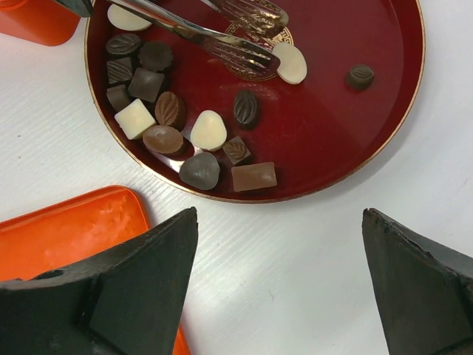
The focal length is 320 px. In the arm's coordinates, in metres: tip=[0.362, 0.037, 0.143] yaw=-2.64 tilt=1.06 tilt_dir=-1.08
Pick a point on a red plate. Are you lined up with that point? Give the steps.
Red plate: pixel (328, 125)
Where the gripper would land, going straight down: (276, 223)
Error right in the picture ≈ 0.047 m
Error up in the picture ≈ 0.088 m
Picture right, in the arm's axes = (cos(yaw), sin(yaw)) = (cos(-2.64), sin(-2.64)) = (-0.877, -0.481)
Picture up, in the arm's axes = (-sin(yaw), cos(yaw)) = (0.481, -0.877)
Move = error right * picture right + error up * picture up = 0.047 * (-0.877, -0.481) + 0.088 * (0.481, -0.877) = (0.001, -0.100) m
Goal = tip + move = (0.362, 0.037) + (0.001, -0.100) = (0.363, -0.063) m
Distance to move = sqrt(0.001^2 + (-0.100)^2) = 0.100 m
Lined up (within 0.02 m)? 0.100 >= 0.02, so no
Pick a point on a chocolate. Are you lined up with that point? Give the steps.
Chocolate: pixel (252, 177)
Where the gripper would land, going straight down: (276, 223)
Error right in the picture ≈ -0.021 m
Error up in the picture ≈ 0.037 m
Picture right, in the arm's axes = (cos(yaw), sin(yaw)) = (cos(-2.64), sin(-2.64)) = (-0.877, -0.481)
Picture up, in the arm's axes = (-sin(yaw), cos(yaw)) = (0.481, -0.877)
Move = error right * picture right + error up * picture up = -0.021 * (-0.877, -0.481) + 0.037 * (0.481, -0.877) = (0.036, -0.022) m
Goal = tip + move = (0.362, 0.037) + (0.036, -0.022) = (0.398, 0.015) m
Distance to move = sqrt(0.036^2 + (-0.022)^2) = 0.042 m
Lined up (within 0.02 m)? 0.042 >= 0.02, so no
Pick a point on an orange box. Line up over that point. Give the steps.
Orange box: pixel (38, 21)
Where the gripper would land, going straight down: (276, 223)
Error right in the picture ≈ -0.210 m
Error up in the picture ≈ 0.173 m
Picture right, in the arm's axes = (cos(yaw), sin(yaw)) = (cos(-2.64), sin(-2.64)) = (-0.877, -0.481)
Picture up, in the arm's axes = (-sin(yaw), cos(yaw)) = (0.481, -0.877)
Move = error right * picture right + error up * picture up = -0.210 * (-0.877, -0.481) + 0.173 * (0.481, -0.877) = (0.267, -0.051) m
Goal = tip + move = (0.362, 0.037) + (0.267, -0.051) = (0.629, -0.014) m
Distance to move = sqrt(0.267^2 + (-0.051)^2) = 0.272 m
Lined up to begin with (within 0.02 m)? 0.272 >= 0.02, so no
